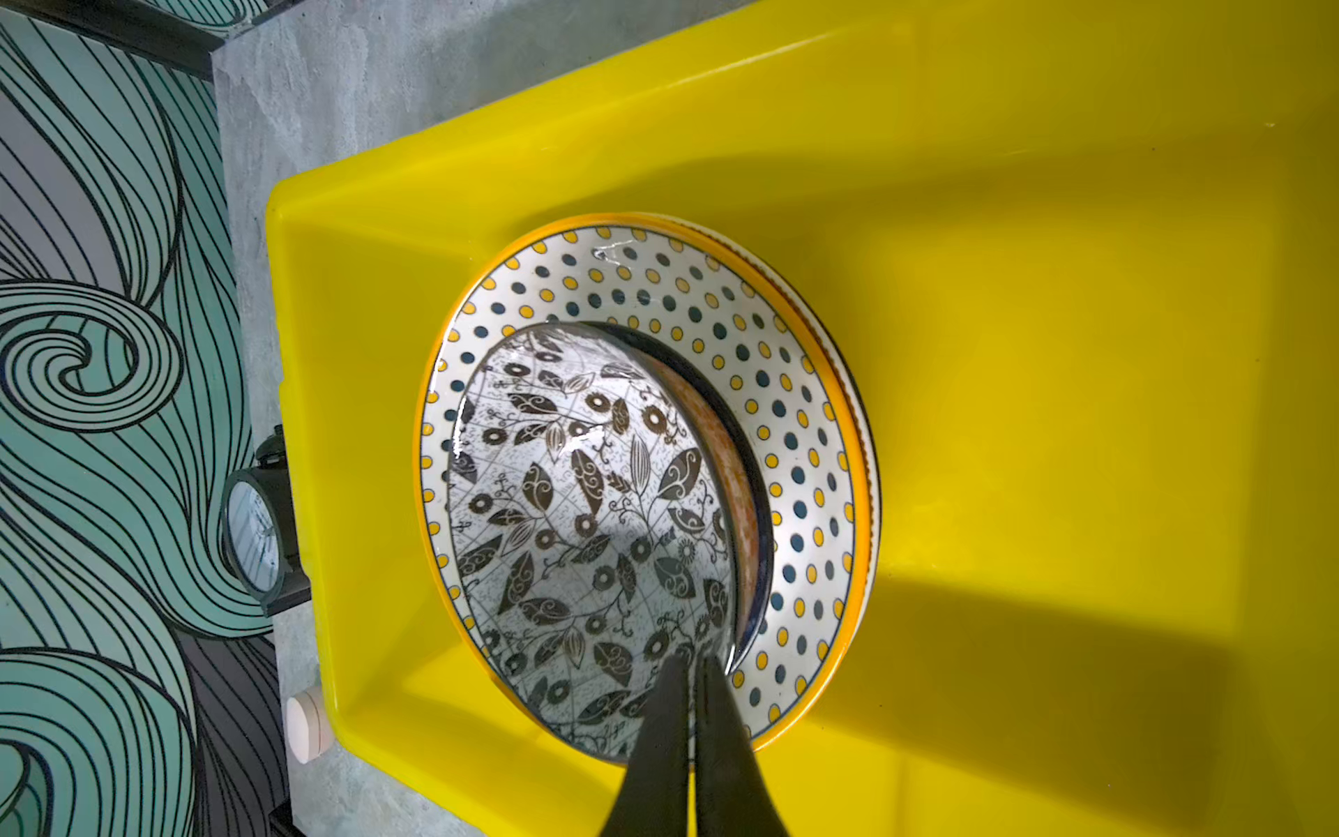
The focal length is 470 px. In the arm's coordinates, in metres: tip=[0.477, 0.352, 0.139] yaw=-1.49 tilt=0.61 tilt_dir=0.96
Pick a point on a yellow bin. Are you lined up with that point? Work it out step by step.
Yellow bin: at (1034, 190)
Spot straight below the gripper: (799, 535)
Gap right in the image: about 0.069 m
Gap up in the image: about 0.113 m
Image right, in the arm's axes = (cos(yaw), sin(yaw)) = (cos(-1.49), sin(-1.49)) = (0.081, -0.997)
Image up, in the arm's axes = (-sin(yaw), cos(yaw)) = (0.997, 0.081)
Move = gap right * image right + gap up * image up = 0.069 * (0.081, -0.997) + 0.113 * (0.997, 0.081) = (0.118, -0.060) m
Goal = tip + move = (0.477, 0.352) + (0.118, -0.060) = (0.595, 0.292) m
Length of the move = sqrt(0.118^2 + (-0.060)^2) = 0.132 m
Lined up (within 0.02 m)? 0.132 >= 0.02, so no
